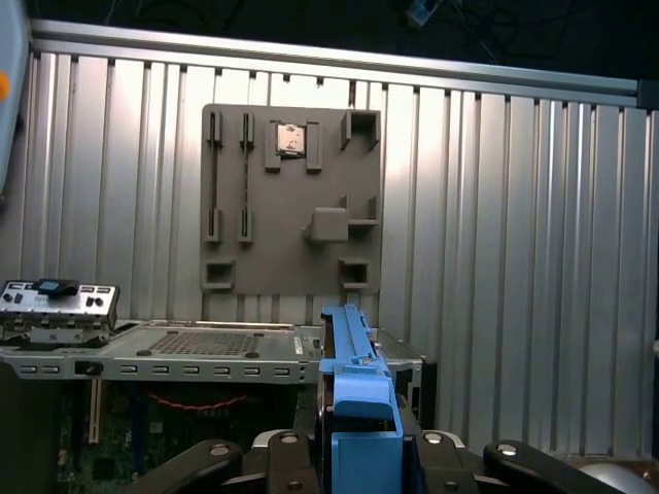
The surface at [533, 325] nearer to the lens than the surface at [291, 344]? Write 1 for yes and 0 for no.
0
Please give distance of the surface at [334, 104] from the surface at [291, 344].
Approx. 29.3 centimetres
How distant is the surface at [360, 175] from the surface at [215, 367]?
Approx. 28.1 centimetres
distance camera the surface at [360, 175]
Approx. 48.1 centimetres
Give me the range from the camera to the surface at [227, 250].
Approx. 45.9 centimetres
